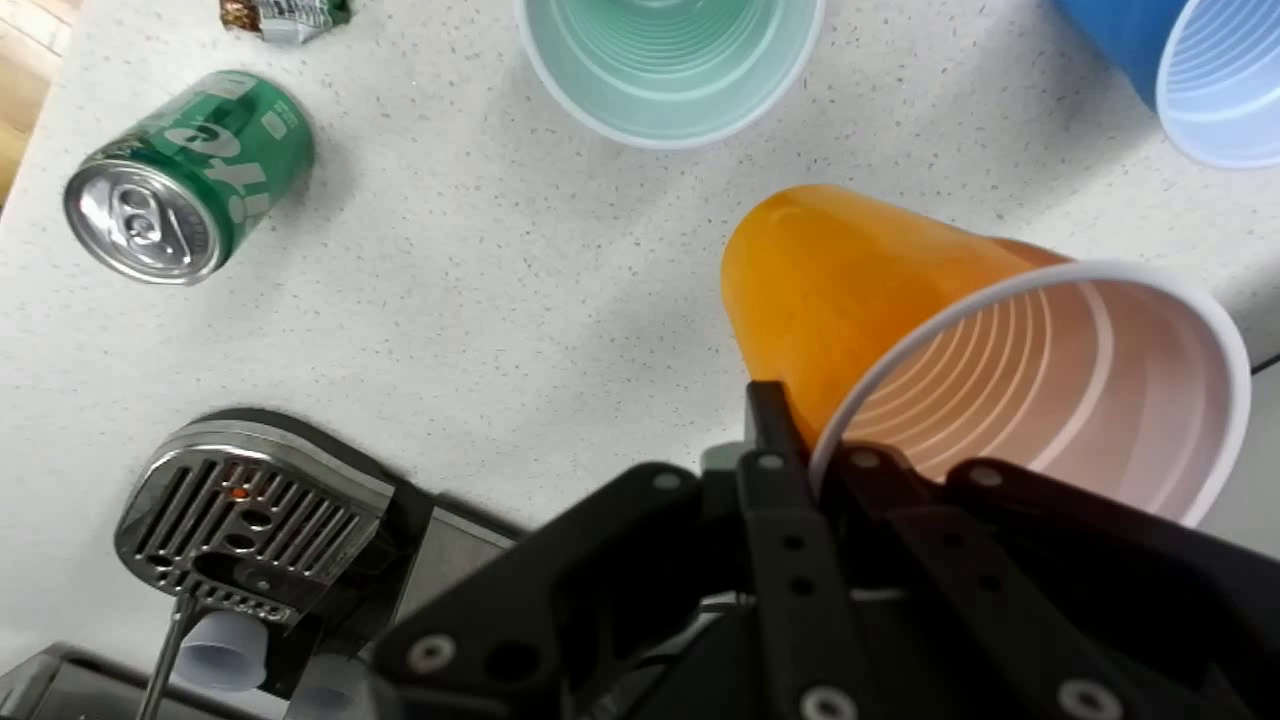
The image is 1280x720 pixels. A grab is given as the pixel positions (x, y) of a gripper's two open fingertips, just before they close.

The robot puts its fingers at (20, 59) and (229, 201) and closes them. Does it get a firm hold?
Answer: No

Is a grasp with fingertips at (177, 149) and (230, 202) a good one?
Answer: No

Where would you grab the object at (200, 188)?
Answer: [[85, 114], [267, 255]]

